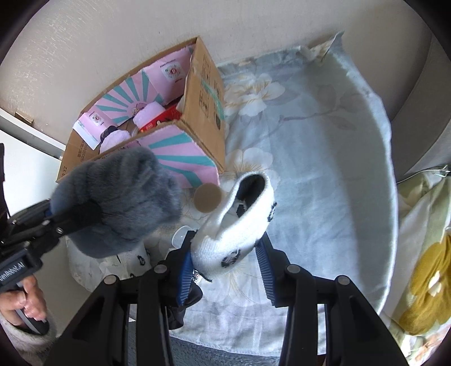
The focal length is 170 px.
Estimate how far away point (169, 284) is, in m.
0.066
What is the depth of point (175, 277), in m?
0.070
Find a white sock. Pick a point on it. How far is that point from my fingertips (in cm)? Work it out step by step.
Where the fingertips would meet: pixel (226, 236), depth ≈ 12.9 cm
White sock: pixel (218, 248), depth ≈ 9.0 cm
Forward = object depth − fingertip depth = 9.0 − 12.9 = -3.9 cm
Right of the fingertips ≈ -0.5 cm
Down from the fingertips ≈ -0.4 cm
Distance = √(forward² + right² + down²) = √((-3.9)² + (-0.5)² + (-0.4)²) = 4.0 cm
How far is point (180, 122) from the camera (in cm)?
11.7
